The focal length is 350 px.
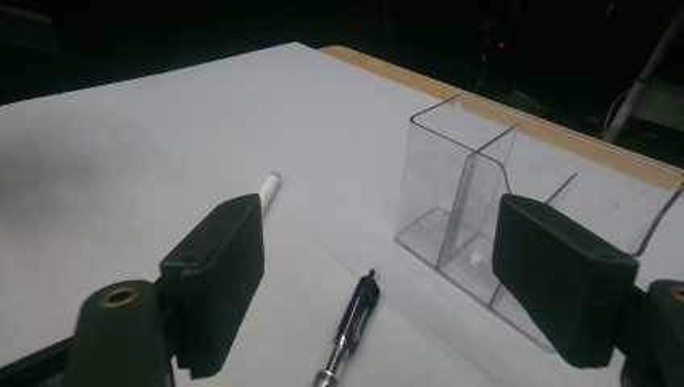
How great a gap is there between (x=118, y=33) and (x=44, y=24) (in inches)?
18.35

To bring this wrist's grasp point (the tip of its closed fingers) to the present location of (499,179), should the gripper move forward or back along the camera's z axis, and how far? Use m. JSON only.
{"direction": "forward", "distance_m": 0.065}

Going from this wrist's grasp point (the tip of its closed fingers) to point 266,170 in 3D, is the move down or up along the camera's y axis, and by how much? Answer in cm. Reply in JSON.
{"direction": "up", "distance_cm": 2.9}

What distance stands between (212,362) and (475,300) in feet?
0.657

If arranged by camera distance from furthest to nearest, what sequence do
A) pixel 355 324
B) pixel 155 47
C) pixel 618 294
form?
pixel 155 47
pixel 355 324
pixel 618 294

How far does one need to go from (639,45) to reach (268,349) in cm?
186.1

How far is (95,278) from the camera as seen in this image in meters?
0.235

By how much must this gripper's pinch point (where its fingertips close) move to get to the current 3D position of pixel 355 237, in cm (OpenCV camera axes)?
(0.2, 2.8, 15.9)

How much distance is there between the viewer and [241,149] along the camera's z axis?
1.199 feet

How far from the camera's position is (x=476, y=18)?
64.31 inches

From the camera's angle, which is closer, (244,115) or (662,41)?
(244,115)

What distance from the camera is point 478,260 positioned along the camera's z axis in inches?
8.38

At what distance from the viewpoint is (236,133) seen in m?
0.390

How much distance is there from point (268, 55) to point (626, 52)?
5.269ft

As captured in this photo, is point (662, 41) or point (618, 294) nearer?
point (618, 294)

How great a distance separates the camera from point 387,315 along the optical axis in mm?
220

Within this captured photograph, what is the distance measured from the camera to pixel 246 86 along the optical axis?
0.488 meters

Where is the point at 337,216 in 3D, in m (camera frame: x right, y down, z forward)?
(-0.003, 0.019, 0.289)

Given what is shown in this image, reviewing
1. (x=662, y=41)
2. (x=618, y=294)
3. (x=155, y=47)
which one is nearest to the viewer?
(x=618, y=294)

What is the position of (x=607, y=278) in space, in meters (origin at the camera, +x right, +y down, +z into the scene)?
(0.050, 0.016, 0.065)

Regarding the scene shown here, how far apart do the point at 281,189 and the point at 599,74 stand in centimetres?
182.6

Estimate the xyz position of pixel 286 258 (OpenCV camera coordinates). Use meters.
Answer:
(-0.040, 0.047, 0.253)

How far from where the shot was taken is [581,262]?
0.069 meters

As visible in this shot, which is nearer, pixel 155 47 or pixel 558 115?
pixel 155 47

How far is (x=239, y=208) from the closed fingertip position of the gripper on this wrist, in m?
0.044

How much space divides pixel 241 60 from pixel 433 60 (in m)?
1.202

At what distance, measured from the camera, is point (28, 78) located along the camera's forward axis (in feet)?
1.756
